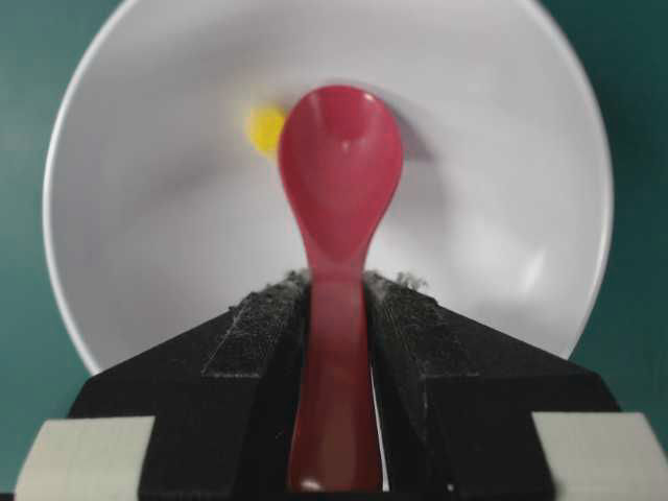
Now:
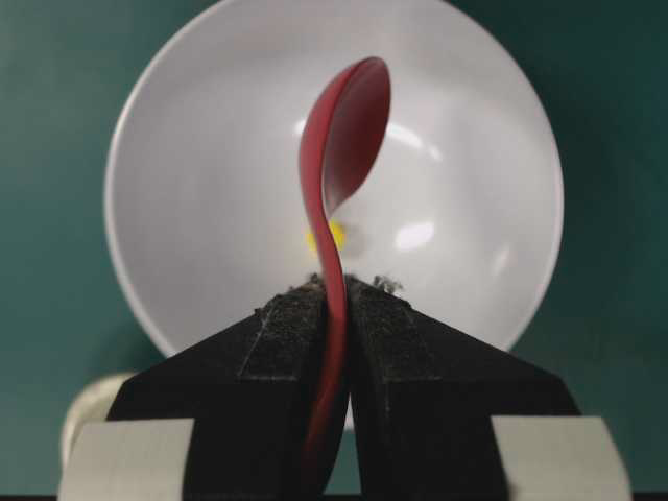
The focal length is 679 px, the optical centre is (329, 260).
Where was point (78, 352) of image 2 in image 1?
[35, 411]
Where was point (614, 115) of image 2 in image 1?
[649, 100]
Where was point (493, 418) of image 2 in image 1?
on the gripper
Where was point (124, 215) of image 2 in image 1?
[66, 220]
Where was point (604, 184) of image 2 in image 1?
[646, 181]
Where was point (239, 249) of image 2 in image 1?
[215, 274]
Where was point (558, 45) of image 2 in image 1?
[576, 26]
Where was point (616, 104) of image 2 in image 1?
[650, 88]
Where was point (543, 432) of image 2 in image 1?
on the gripper
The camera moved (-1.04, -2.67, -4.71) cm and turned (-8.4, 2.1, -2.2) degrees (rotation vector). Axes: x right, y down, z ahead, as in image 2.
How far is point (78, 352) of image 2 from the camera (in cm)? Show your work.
In image 1: (35, 411)
Lens distortion: small
Without the rotation = (35, 411) rotated by (8.4, -2.1, 2.2) degrees = (8, 299)
Shift in x = 8 − 78 = -70 px
Pixels from centre = 8 − 329 = -321 px
Depth = (focal length × move right − pixels from centre × move ahead) / shift = (679 × (-1.04) − (-321) × (-4.71)) / (-70) = (-706.16 − 1511.91) / (-70) = -2218.07 / (-70) = 31.7 cm
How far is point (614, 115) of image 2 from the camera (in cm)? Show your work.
In image 1: (649, 100)
Lens distortion: small
Without the rotation = (649, 100) rotated by (8.4, -2.1, 2.2) degrees = (641, 7)
Shift in y = 7 − 115 = -108 px
Pixels from centre = 7 − 260 = -253 px
Depth = (focal length × move down − pixels from centre × move ahead) / shift = (679 × (-2.67) − (-253) × (-4.71)) / (-108) = (-1812.93 − 1191.63) / (-108) = -3004.56 / (-108) = 27.8 cm
